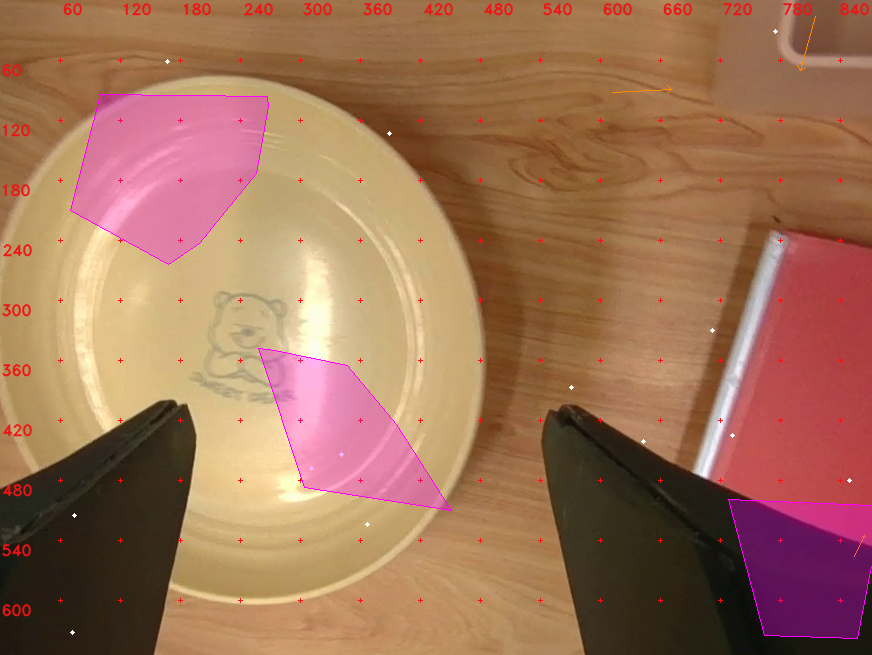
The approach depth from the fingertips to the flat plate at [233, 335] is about 0.112m.
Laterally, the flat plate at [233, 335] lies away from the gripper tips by 0.053m left.
